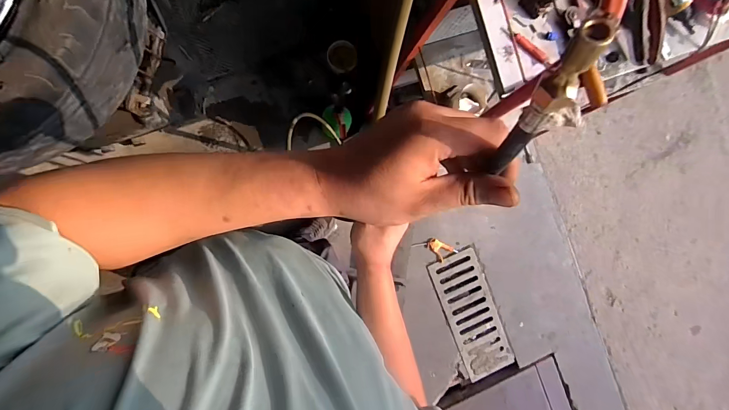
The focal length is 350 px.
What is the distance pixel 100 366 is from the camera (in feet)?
0.608

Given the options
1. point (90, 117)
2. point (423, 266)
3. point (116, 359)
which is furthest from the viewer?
point (423, 266)

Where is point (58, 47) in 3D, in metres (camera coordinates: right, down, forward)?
(-0.489, -0.252, 0.565)

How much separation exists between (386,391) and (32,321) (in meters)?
0.249

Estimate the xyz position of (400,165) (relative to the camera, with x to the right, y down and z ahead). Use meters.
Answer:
(0.024, -0.026, 0.233)

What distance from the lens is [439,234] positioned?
1662 millimetres

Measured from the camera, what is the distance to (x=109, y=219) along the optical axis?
0.261 metres

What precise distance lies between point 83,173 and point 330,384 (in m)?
0.242

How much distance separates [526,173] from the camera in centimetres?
167.5

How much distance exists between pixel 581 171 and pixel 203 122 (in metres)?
1.832

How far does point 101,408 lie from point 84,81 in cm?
67.6

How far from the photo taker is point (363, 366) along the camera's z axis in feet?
1.029

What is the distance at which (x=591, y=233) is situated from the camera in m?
1.920

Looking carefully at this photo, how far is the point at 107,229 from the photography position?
0.867 ft

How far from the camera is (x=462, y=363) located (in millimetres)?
1747

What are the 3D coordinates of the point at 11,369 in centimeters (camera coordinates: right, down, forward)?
(-16.9, 7.8, 16.8)

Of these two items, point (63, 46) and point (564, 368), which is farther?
point (564, 368)

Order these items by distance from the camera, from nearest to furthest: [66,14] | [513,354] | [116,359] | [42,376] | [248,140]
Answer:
[42,376] < [116,359] < [66,14] < [248,140] < [513,354]

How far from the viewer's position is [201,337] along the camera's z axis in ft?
0.782

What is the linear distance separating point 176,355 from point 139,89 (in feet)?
2.919

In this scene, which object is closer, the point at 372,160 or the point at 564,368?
the point at 372,160

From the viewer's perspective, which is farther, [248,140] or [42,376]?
[248,140]

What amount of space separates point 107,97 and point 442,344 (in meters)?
1.615
